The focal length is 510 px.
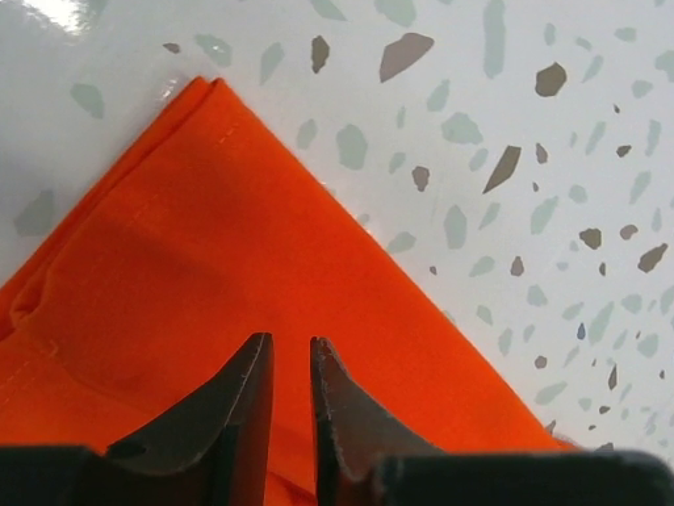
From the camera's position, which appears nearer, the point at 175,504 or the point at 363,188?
the point at 175,504

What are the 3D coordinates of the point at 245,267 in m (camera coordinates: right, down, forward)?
(-0.035, 0.006, 0.193)

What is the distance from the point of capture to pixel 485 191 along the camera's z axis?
23.8 cm

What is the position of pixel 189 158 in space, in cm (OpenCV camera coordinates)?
(-4.9, -3.2, 17.0)

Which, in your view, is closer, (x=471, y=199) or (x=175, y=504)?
(x=175, y=504)

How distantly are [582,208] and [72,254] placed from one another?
24.0 centimetres

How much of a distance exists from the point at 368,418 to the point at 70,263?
0.399ft

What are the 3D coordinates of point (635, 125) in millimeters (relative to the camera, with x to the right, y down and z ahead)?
(155, -66, 270)

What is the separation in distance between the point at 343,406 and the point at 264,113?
12.4 cm

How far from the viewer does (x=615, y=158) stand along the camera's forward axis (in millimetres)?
271

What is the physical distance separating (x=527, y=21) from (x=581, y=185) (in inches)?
3.49

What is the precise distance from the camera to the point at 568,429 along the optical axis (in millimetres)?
319

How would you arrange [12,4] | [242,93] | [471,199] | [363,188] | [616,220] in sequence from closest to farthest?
1. [12,4]
2. [242,93]
3. [363,188]
4. [471,199]
5. [616,220]

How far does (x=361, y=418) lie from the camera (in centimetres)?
8.5

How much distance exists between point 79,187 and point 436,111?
5.54 inches

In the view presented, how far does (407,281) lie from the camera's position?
22.9cm

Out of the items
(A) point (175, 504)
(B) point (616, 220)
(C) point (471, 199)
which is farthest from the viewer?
(B) point (616, 220)

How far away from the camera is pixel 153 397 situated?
0.610ft

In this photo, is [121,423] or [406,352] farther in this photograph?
[406,352]

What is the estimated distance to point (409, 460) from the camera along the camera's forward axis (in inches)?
1.31

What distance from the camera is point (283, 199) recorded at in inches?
7.53

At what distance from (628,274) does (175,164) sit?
26.4cm

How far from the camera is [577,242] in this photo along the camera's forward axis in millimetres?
276
